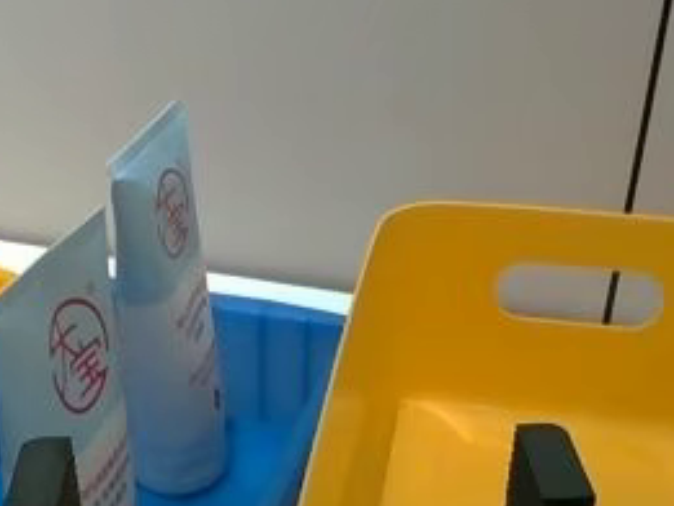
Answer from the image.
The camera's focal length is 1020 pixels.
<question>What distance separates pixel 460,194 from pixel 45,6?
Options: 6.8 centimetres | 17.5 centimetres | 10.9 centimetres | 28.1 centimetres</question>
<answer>28.1 centimetres</answer>
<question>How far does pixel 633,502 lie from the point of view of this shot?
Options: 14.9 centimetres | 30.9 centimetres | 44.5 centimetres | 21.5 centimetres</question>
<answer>44.5 centimetres</answer>
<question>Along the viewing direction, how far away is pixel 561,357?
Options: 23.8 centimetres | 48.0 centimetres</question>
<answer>48.0 centimetres</answer>
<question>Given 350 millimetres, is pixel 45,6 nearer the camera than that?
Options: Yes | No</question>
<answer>No</answer>
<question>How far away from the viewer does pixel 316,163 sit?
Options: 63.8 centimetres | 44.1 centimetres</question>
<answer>63.8 centimetres</answer>
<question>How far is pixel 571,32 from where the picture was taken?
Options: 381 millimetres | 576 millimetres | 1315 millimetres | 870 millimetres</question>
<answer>576 millimetres</answer>
